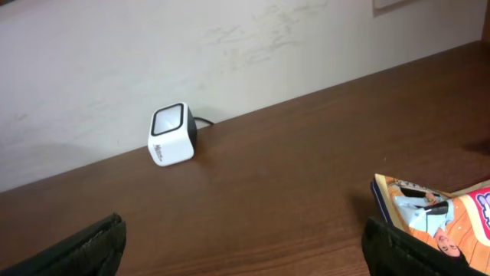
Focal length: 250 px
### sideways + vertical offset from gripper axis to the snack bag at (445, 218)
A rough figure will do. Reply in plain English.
To center the snack bag at (445, 218) on the tool axis, the gripper moves 6 inches to the right and 3 inches down.

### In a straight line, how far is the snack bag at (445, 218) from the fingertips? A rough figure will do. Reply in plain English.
Straight-line range from the fingertips to the snack bag at (445, 218): 8 inches.

